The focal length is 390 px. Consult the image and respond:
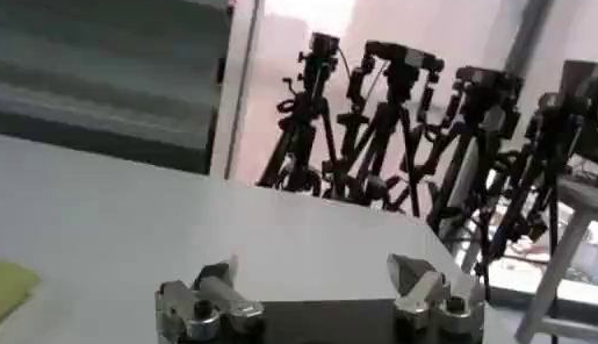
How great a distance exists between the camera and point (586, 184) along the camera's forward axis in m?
1.416

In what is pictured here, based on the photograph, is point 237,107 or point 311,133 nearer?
point 311,133

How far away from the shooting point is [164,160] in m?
1.407

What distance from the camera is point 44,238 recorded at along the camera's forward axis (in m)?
0.371

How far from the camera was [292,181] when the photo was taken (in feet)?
3.702

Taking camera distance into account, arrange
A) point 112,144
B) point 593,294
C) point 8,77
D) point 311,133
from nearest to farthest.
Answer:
point 311,133, point 8,77, point 112,144, point 593,294

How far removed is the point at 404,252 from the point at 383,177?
852 millimetres

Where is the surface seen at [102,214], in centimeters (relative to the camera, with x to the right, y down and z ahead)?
(-22.4, 4.8, 43.9)

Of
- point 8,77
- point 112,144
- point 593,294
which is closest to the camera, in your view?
point 8,77

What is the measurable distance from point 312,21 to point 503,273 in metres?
1.498

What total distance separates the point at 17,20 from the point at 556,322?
212.3cm

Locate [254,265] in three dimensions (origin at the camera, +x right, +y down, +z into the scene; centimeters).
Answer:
(-4.7, 10.0, 40.9)

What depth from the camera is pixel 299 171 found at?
3.638 feet

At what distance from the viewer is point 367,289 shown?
1.349 feet

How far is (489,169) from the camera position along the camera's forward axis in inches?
45.06

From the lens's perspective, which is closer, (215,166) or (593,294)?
(215,166)

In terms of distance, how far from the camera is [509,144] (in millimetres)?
1505

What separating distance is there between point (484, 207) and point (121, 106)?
1162mm

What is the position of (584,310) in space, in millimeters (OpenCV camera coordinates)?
(1478, 716, 1910)

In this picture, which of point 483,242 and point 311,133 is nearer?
point 311,133

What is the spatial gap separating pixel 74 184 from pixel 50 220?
9.9 cm

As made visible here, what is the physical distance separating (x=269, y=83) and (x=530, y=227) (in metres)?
1.008

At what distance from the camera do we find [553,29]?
61.18 inches
